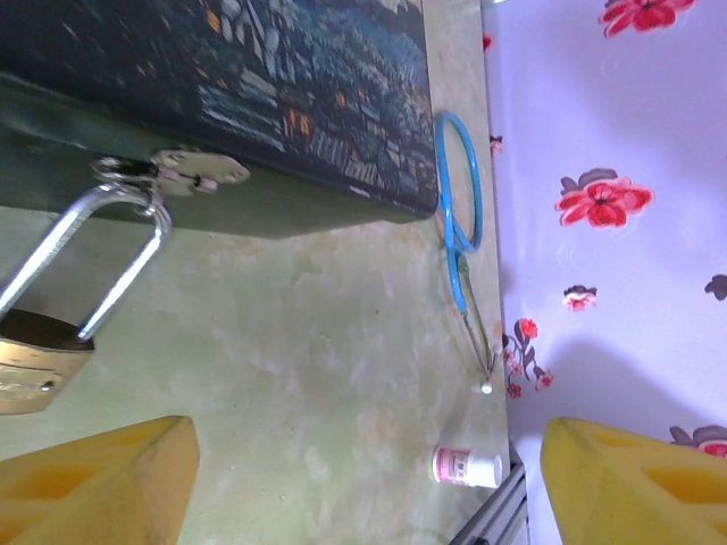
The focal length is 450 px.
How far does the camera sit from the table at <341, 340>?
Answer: about 0.274 m
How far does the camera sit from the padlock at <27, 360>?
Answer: about 0.112 m
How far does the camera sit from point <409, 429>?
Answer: about 0.342 m
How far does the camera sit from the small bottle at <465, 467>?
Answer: about 0.357 m
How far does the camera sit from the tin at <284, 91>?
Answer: about 0.111 m
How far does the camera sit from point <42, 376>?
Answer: about 0.117 m
